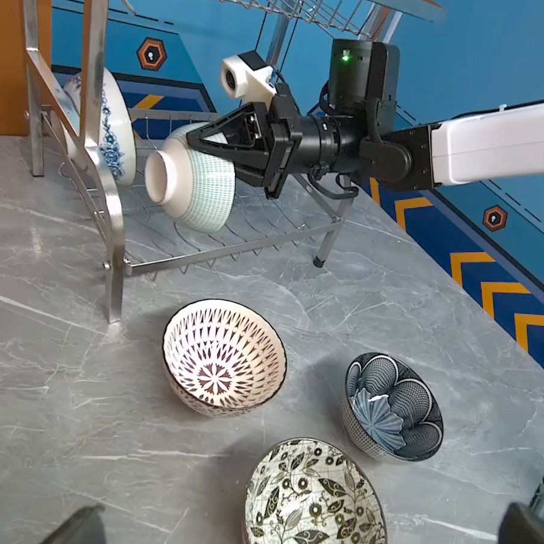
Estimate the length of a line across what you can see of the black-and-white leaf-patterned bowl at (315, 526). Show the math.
Real size ≈ 11.0 cm
Edges: (243, 528), (386, 528)
Size in the image = 386 - 243 = 143 px
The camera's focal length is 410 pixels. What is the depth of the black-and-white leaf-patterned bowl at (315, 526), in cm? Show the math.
Distance from the camera = focal length * real size / size in the image = 410 * 11.0 / 143 = 31.5 cm
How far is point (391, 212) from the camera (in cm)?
92.2
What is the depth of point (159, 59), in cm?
61.8
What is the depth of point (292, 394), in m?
0.43
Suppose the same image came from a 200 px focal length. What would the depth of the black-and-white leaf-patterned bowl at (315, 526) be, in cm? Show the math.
Distance from the camera = focal length * real size / size in the image = 200 * 11.0 / 143 = 15.4 cm
